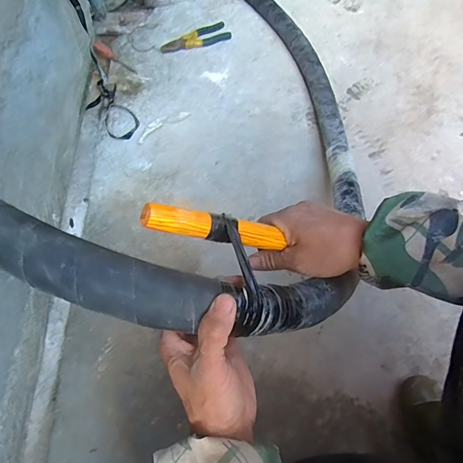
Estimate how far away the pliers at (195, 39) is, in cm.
100.3
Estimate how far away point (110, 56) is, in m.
0.968
